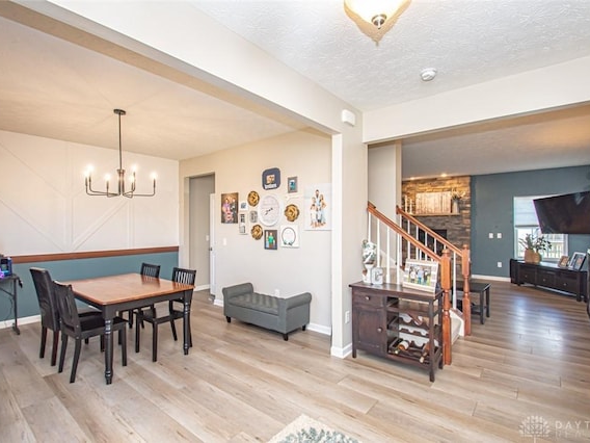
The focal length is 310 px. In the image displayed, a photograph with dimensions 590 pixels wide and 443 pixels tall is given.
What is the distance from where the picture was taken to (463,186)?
807 centimetres

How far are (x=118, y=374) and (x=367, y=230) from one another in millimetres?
2980

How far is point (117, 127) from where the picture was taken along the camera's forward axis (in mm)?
4283

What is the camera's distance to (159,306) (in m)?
5.44

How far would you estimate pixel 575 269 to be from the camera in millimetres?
5759

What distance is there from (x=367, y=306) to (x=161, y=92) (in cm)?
300

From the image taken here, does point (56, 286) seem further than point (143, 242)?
No

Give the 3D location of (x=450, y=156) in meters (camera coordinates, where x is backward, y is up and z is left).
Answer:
(-5.87, 1.24, -2.98)

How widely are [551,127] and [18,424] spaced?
21.0 ft

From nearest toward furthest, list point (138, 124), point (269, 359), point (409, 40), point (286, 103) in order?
point (409, 40) → point (286, 103) → point (269, 359) → point (138, 124)

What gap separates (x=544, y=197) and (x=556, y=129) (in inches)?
144

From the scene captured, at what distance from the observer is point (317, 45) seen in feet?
7.74

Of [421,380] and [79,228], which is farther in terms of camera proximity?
[79,228]

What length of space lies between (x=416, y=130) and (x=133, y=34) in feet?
8.82

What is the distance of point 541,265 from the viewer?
21.5 ft

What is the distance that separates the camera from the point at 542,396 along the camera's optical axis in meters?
2.49

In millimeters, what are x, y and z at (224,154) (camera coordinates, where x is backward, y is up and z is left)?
(-5544, 1189, 1241)

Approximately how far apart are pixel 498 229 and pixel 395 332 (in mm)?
6135

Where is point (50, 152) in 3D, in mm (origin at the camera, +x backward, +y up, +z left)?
(-4902, 1069, 3786)

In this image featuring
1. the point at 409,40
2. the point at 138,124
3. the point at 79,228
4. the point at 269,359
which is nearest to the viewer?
the point at 409,40

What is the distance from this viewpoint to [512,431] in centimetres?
208

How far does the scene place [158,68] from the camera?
263 centimetres

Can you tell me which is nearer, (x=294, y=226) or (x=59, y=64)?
(x=59, y=64)
